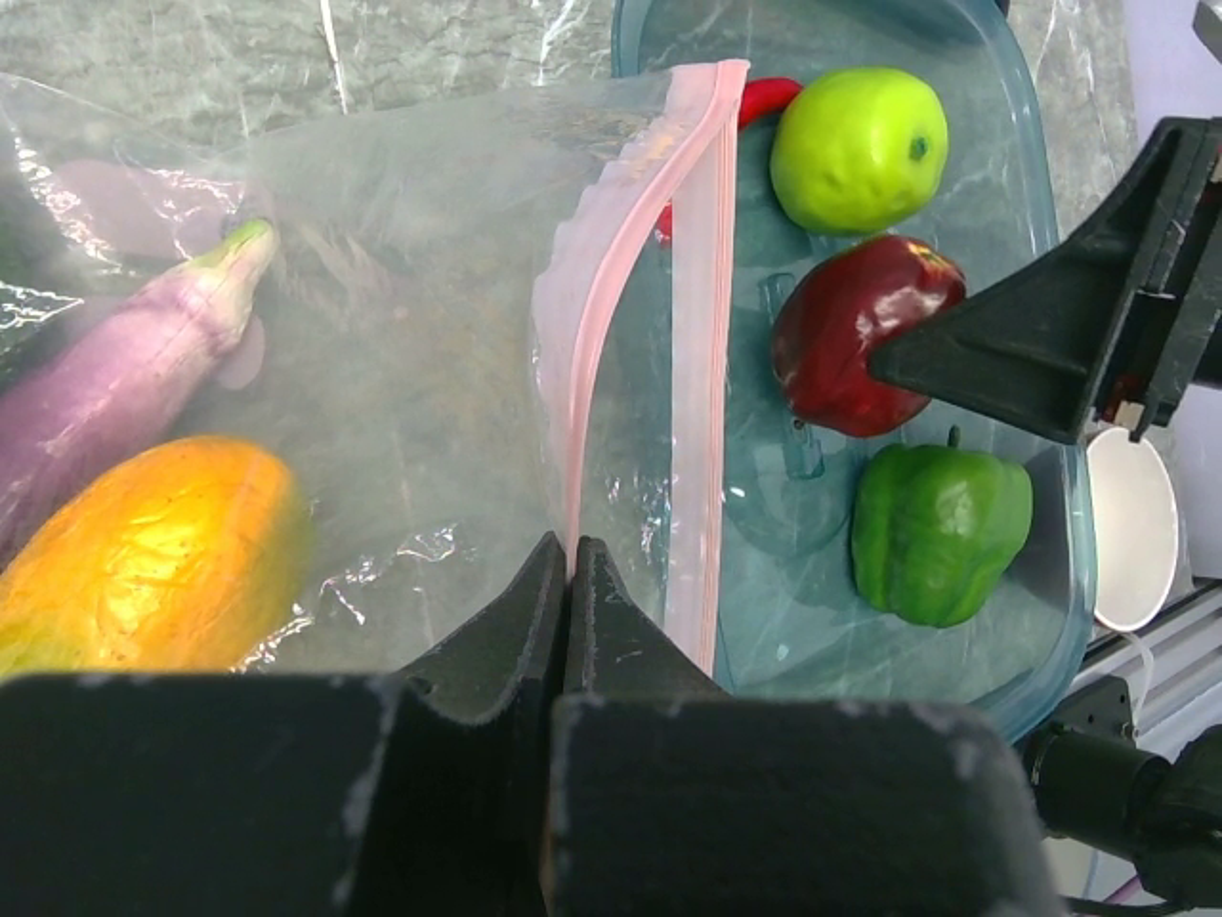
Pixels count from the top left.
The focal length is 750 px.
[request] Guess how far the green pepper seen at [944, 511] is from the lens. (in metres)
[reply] 0.353 m.
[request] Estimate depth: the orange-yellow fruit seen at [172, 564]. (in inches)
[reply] 7.2 in.
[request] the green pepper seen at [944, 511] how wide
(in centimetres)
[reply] 8.1 cm.
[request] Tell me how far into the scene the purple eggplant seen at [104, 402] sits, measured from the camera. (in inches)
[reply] 8.4 in.
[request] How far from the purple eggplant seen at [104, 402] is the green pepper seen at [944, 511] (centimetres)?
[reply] 33.8 cm.
